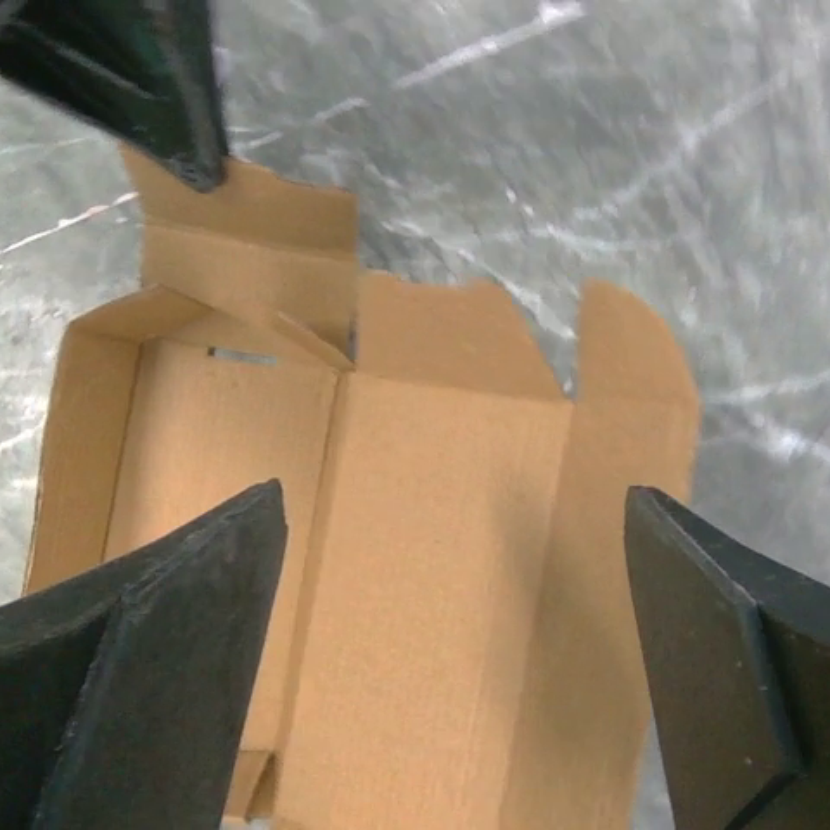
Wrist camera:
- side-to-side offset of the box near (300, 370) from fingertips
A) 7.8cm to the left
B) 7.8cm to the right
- A)
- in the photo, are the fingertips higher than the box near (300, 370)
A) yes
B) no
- B)
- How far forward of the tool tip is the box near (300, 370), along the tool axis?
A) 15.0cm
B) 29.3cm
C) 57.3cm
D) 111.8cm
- A)
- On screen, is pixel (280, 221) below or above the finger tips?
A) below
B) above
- B)
